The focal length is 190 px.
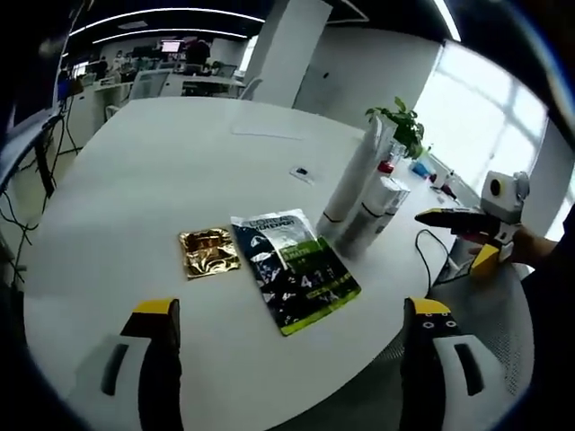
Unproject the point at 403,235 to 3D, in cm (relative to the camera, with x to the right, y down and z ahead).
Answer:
(25.1, 4.6, 36.9)

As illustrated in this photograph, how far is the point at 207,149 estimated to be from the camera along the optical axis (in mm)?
375

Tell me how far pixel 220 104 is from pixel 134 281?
0.851 metres

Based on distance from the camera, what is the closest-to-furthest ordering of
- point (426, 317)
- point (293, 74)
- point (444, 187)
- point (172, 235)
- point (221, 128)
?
point (426, 317)
point (172, 235)
point (221, 128)
point (444, 187)
point (293, 74)

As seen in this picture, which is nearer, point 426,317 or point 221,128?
point 426,317

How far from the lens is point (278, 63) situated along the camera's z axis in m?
2.169

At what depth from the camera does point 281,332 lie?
159 millimetres

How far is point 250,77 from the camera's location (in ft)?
7.940

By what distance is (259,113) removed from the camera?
75.6 centimetres

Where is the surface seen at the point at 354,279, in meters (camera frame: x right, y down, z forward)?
(0.081, 0.083, 0.224)

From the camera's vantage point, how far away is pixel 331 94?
9.256 feet

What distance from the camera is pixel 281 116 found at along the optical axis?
0.834 meters

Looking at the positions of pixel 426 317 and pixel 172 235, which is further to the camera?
pixel 172 235

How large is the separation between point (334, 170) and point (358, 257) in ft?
0.954

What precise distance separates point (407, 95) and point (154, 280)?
9.761ft

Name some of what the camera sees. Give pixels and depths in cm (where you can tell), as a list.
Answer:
- potted plant (402, 126): 80.2 cm
- small gold sachet (209, 250): 20.1 cm
- larger dark-and-green sachet (295, 269): 21.7 cm
- tall white tube (355, 174): 21.6 cm
- round white table (172, 179): 26.7 cm
- clear-capped bottle (377, 211)

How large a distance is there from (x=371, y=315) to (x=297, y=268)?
0.115 meters

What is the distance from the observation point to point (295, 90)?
2643mm
